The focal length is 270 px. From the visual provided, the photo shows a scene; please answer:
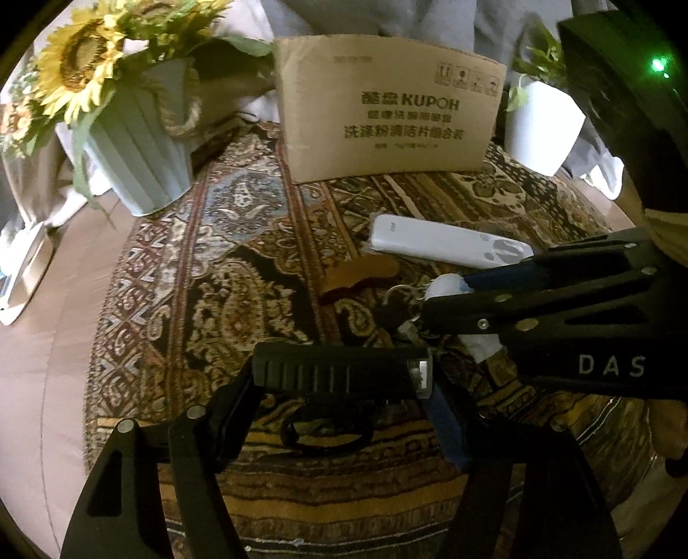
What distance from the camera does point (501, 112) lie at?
0.342m

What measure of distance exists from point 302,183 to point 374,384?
21.4 cm

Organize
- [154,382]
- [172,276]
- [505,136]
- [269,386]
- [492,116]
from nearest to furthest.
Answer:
[269,386] < [154,382] < [172,276] < [492,116] < [505,136]

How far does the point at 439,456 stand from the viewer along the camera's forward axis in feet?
0.356

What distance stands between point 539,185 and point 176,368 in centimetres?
45.9

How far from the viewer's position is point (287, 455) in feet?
0.364

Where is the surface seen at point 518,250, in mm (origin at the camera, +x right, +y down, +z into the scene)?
(145, -33, 180)

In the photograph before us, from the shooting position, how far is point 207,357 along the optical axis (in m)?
0.141

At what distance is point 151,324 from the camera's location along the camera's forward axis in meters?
0.154

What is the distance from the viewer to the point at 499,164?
0.305 metres

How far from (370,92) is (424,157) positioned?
0.097 meters

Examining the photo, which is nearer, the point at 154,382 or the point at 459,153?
the point at 154,382

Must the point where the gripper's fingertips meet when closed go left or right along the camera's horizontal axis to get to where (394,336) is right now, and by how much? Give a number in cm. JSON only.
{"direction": "right", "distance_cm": 3.1}

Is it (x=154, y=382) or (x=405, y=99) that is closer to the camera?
(x=154, y=382)

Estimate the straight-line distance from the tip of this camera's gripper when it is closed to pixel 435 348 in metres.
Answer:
0.056

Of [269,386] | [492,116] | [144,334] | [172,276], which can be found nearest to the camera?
[269,386]

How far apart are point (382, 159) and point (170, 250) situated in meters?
0.219

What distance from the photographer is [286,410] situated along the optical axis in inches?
4.91

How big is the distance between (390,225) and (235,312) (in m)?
0.126

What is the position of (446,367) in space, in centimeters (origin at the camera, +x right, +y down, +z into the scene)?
(5.9, 4.3, 13.8)

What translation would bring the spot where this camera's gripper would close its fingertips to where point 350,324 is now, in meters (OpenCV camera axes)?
(0.005, -0.015, 0.025)

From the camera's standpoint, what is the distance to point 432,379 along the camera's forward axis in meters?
0.093

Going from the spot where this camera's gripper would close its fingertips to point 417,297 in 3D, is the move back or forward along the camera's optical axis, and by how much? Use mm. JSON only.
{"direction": "forward", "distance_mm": 35}

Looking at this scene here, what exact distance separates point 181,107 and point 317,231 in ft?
0.654

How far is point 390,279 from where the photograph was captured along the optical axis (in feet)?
0.572

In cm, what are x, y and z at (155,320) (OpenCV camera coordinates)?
(-13.3, 2.1, 15.5)

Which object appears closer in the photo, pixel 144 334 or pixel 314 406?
pixel 314 406
